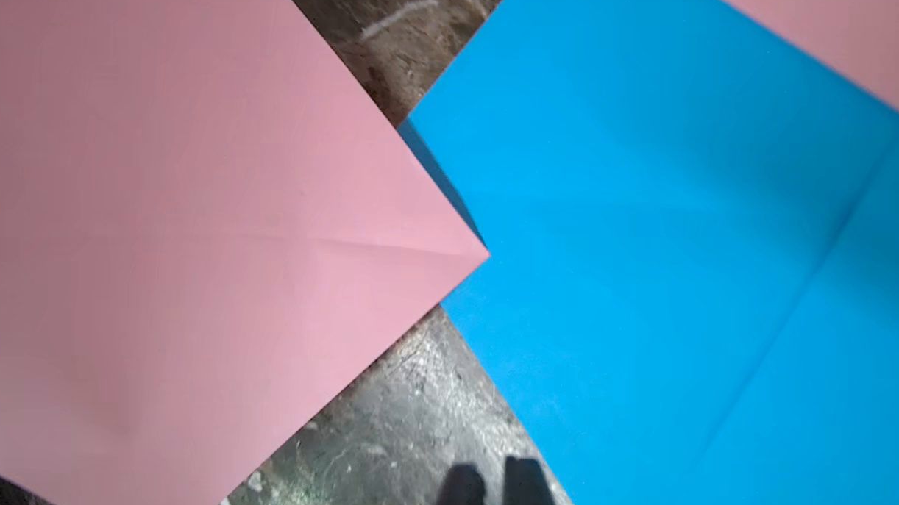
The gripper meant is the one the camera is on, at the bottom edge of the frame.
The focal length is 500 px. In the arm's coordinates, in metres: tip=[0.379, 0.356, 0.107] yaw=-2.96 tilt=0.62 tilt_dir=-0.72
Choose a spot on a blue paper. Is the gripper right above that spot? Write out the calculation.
Blue paper: at (707, 226)
Where the gripper would land: (595, 362)
Error right in the image ≈ 0.036 m
Error up in the image ≈ 0.046 m
Image right, in the arm's axes = (cos(yaw), sin(yaw)) = (cos(-2.96), sin(-2.96)) = (-0.984, -0.181)
Image up, in the arm's axes = (-sin(yaw), cos(yaw)) = (0.181, -0.984)
Move = error right × image right + error up × image up = 0.036 × (-0.984, -0.181) + 0.046 × (0.181, -0.984) = (-0.027, -0.052) m
New position = tip + move = (0.379, 0.356) + (-0.027, -0.052) = (0.352, 0.304) m
Distance to move = √((-0.027)² + (-0.052)²) = 0.059 m
Lined up (within 0.02 m)? 0.059 ≥ 0.02, so no
